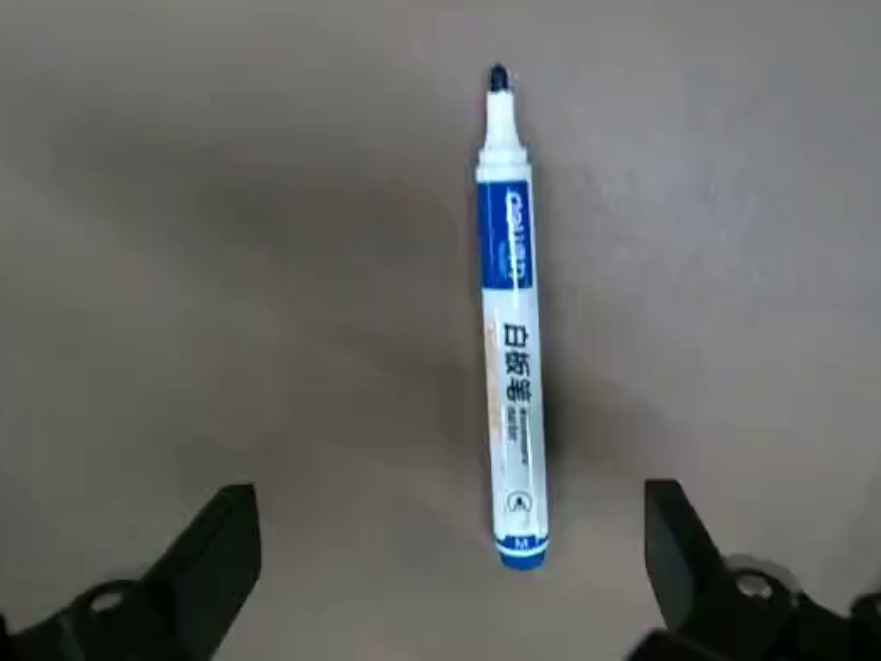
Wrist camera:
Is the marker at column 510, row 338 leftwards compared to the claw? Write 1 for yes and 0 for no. 0
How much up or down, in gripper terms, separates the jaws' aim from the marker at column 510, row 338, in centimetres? 3.1 centimeters up.
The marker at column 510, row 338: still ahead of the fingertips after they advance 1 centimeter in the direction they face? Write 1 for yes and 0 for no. 1
